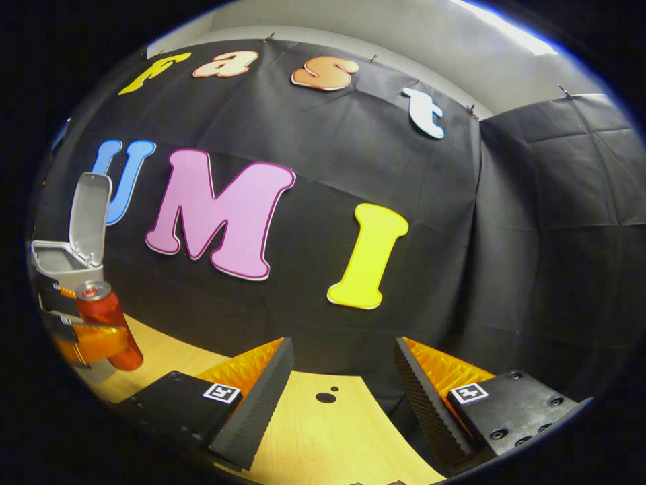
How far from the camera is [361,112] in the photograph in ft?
1.774

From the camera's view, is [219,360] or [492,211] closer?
[219,360]

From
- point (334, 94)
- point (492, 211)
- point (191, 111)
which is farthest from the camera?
point (492, 211)

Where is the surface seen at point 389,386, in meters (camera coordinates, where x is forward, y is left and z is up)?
(0.602, -0.234, -0.607)

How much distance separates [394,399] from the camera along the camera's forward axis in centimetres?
60.7

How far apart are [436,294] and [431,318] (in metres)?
0.100

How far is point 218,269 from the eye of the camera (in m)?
0.481

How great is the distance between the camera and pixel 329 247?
0.533m

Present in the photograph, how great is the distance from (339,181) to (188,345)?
694 millimetres

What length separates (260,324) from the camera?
1.694 feet

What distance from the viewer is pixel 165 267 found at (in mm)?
452

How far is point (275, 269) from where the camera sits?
20.08 inches

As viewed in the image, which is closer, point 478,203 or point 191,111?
point 191,111

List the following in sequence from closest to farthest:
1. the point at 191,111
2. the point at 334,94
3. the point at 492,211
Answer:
the point at 191,111 → the point at 334,94 → the point at 492,211

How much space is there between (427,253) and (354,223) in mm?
263

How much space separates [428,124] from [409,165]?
247 millimetres

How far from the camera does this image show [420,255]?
0.597 meters

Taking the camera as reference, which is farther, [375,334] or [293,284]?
[375,334]

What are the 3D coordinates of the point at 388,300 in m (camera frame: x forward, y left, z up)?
(0.580, -0.188, -0.191)

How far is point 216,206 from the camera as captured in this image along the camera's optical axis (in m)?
0.464

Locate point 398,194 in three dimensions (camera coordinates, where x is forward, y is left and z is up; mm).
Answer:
(569, -210, 156)

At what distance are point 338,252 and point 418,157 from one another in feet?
1.406

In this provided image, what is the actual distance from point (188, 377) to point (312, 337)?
0.530m
